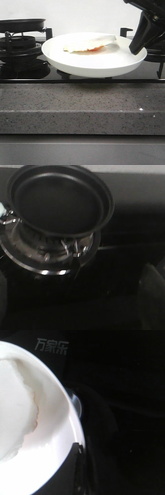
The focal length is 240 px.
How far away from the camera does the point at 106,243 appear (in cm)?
44.4

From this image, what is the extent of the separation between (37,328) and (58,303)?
0.046 m

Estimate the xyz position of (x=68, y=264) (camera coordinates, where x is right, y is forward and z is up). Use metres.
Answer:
(-0.023, 0.389, -0.027)

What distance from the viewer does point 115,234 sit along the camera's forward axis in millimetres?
461

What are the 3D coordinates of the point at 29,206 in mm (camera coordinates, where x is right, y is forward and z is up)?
(-82, 364, 64)

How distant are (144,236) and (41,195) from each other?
0.223 metres

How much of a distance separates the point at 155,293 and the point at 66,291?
28.1cm

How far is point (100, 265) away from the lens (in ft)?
1.357

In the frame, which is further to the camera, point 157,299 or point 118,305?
point 118,305

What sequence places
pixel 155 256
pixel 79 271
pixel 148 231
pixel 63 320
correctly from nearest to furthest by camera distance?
pixel 63 320, pixel 79 271, pixel 155 256, pixel 148 231

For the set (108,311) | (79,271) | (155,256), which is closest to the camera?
(108,311)

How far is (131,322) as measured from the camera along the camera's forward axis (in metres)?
0.371

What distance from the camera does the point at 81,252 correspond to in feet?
1.316

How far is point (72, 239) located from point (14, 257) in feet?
0.329

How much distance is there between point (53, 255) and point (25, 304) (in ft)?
0.281

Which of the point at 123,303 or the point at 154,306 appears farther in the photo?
the point at 123,303

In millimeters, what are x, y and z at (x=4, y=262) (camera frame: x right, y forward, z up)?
(-122, 374, -23)

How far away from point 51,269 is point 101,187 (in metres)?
0.160

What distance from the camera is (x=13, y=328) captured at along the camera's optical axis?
326mm

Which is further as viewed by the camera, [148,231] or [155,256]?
[148,231]

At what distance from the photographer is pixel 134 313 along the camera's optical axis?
38.1 centimetres

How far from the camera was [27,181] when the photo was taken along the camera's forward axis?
0.374m

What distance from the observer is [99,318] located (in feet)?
1.189
